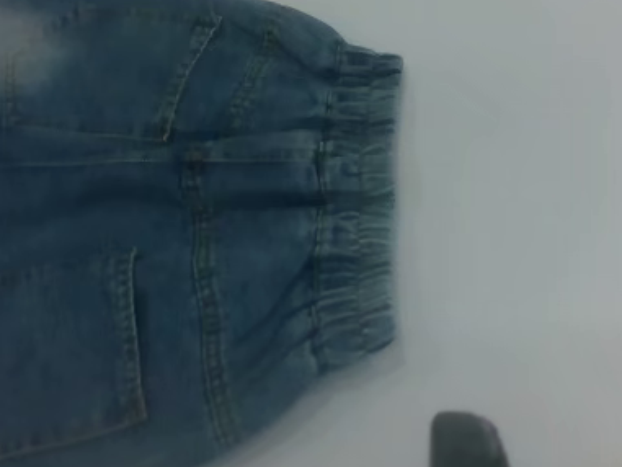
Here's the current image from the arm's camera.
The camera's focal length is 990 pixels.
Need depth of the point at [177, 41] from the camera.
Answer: 645 millimeters.
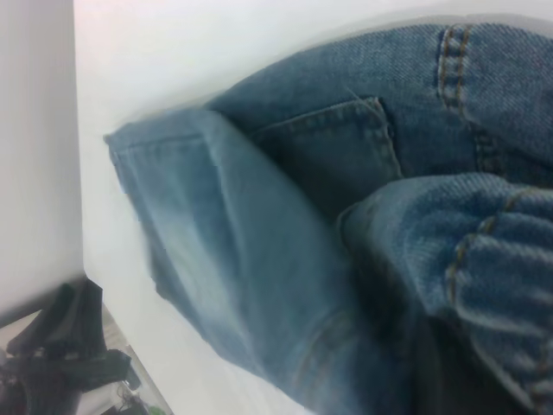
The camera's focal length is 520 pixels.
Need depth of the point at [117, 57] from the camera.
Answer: 455 millimeters.
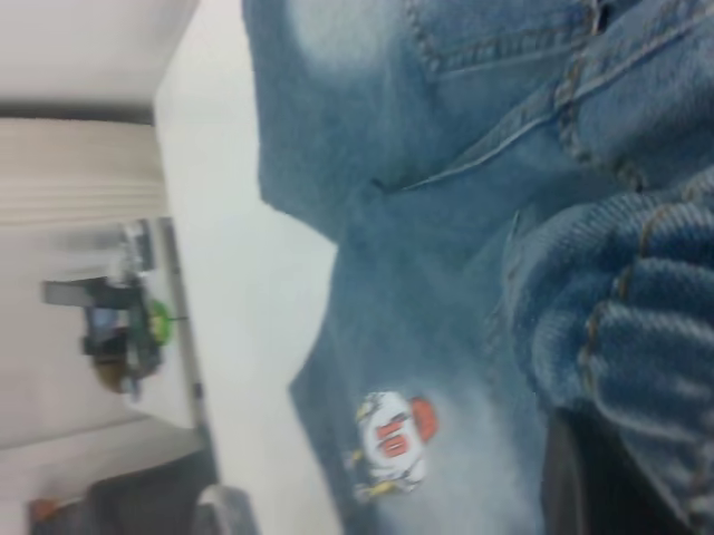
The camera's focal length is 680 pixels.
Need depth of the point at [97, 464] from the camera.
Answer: 3427 millimeters.
